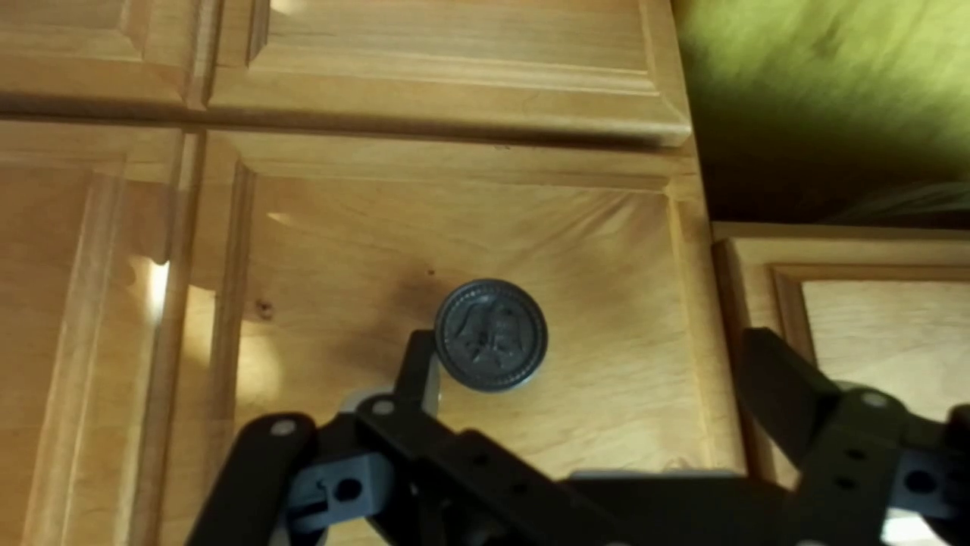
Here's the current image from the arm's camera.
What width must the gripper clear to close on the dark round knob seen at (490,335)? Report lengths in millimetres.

31 millimetres wide.

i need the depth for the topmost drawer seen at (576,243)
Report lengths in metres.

0.183 metres, roughly.

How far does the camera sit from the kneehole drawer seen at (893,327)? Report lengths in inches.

7.3 inches from the camera.

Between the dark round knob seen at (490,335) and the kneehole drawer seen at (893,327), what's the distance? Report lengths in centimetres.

The distance is about 13.9 centimetres.

